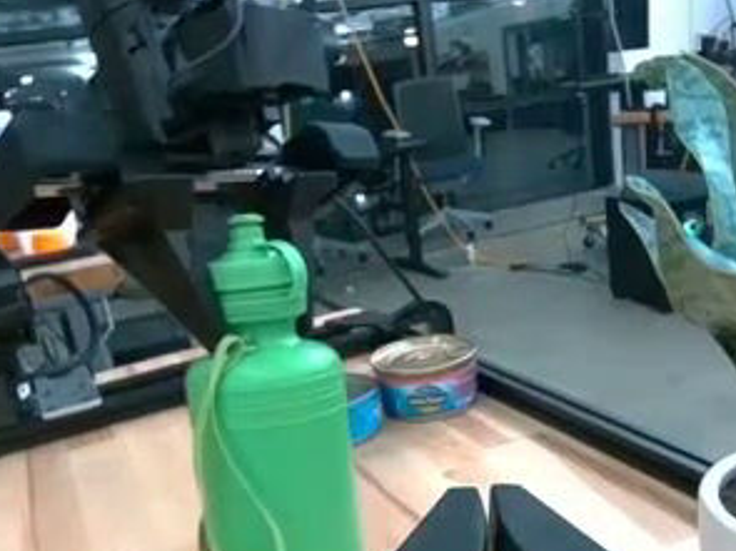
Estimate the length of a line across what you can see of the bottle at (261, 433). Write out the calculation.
Physical size ~ 6.7 cm
Opposite edges: (193, 441), (347, 424)
Apparent size = sqrt((347 - 193)**2 + (441 - 424)**2) = 155 px
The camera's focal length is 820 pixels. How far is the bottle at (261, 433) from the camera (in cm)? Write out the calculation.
Depth = focal length * physical size / apparent size = 820 * 6.7 / 155 = 35.4 cm
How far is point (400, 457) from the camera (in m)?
0.58
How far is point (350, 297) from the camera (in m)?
4.62
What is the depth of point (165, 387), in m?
0.76
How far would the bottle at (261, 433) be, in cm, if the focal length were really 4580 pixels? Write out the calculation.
Depth = focal length * physical size / apparent size = 4580 * 6.7 / 155 = 198.0 cm
